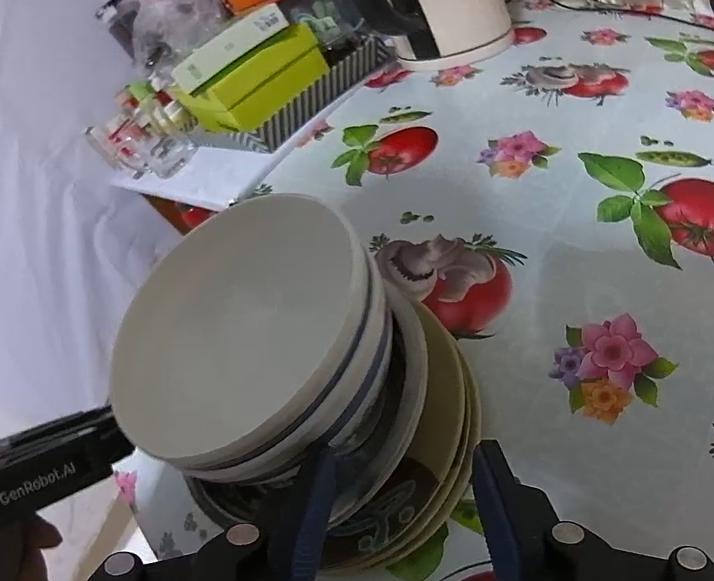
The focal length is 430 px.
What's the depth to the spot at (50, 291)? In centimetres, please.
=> Estimated at 89.3 cm.
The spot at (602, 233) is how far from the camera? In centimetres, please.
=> It's about 21.2 cm away.
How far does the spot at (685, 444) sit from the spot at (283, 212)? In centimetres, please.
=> About 19.3 cm, straight-line.
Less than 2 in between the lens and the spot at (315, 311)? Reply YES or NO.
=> NO
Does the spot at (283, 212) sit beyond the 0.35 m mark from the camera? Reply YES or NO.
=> NO
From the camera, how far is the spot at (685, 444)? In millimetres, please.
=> Depth: 131 mm.
